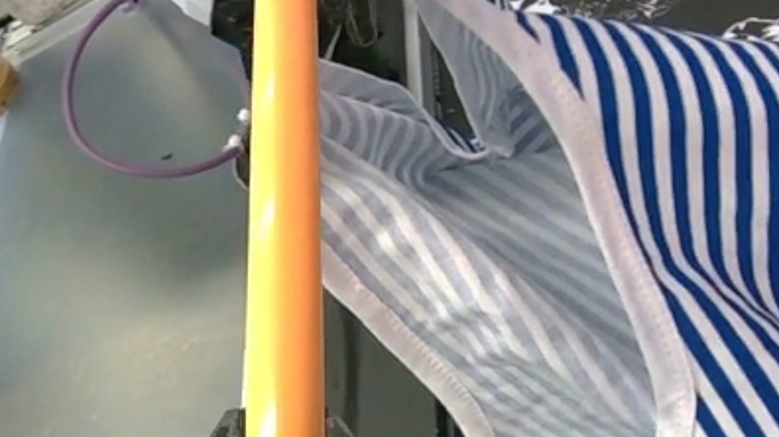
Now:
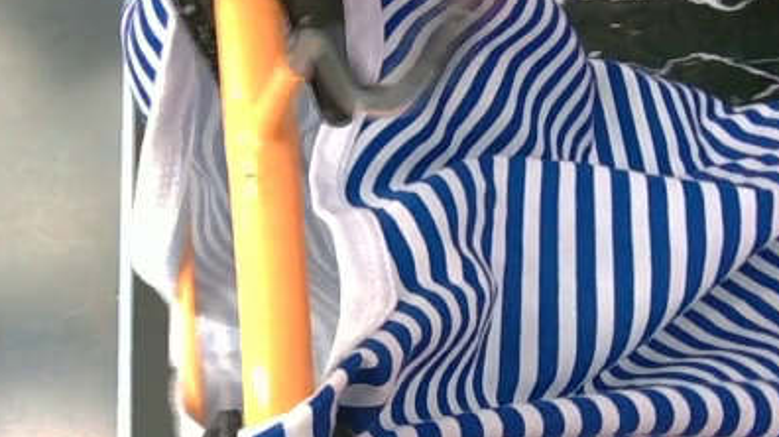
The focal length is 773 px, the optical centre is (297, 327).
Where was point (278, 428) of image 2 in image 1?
moved
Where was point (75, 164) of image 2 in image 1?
[206, 335]
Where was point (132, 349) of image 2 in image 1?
out of view
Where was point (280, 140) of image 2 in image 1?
moved
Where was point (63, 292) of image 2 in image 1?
out of view
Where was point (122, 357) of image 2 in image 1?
out of view
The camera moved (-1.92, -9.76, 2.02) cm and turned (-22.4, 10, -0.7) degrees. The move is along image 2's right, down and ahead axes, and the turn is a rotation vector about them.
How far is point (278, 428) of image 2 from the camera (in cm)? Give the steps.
Same point in image 1: it moved, so can't triangulate
Depth ≈ 11.2 cm
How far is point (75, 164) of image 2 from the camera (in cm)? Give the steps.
Same point in image 1: (206, 335)
Lens distortion: small
With the camera's turn undone = (206, 335) rotated by (22.4, -10, 0.7) degrees = (52, 9)
Parallax in y = 9 - 164 = -155 px
Pixels from centre = 9 - 327 = -318 px
Depth = (focal length · move down - pixels from centre · move ahead) / parallax = (773 · (-9.76) - (-318) · 2.02) / (-155) = (-7544.48 - (-642.36)) / (-155) = -6902.12 / (-155) = 44.5 cm
